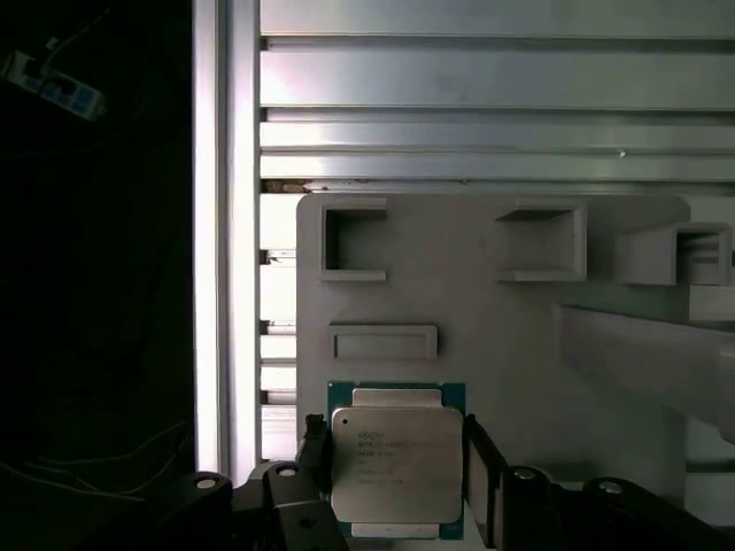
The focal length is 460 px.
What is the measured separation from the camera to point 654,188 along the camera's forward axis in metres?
0.255

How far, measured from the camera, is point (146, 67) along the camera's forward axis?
3.460 feet

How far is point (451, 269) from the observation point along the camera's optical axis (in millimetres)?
249

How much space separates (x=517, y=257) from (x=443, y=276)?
41mm

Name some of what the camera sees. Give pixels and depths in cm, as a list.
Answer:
- grey fixture plate [482,311]: 24.9 cm
- cpu [396,454]: 14.6 cm

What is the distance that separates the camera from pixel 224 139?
255mm

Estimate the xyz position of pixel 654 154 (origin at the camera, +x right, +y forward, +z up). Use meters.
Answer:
(0.163, 0.253, 0.073)

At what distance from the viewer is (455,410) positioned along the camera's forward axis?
150mm

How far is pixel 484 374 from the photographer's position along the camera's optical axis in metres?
0.250

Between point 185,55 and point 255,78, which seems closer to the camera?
point 255,78

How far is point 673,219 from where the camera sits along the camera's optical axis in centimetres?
25.0

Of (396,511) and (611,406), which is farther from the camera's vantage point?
(611,406)

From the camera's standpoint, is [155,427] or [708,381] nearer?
[708,381]

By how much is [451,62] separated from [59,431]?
1254 mm

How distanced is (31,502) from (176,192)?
2.776 ft

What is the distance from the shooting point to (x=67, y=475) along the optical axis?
1.104 metres

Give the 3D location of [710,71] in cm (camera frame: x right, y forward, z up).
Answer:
(19.2, 25.1, 11.8)

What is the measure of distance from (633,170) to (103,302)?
113.3cm
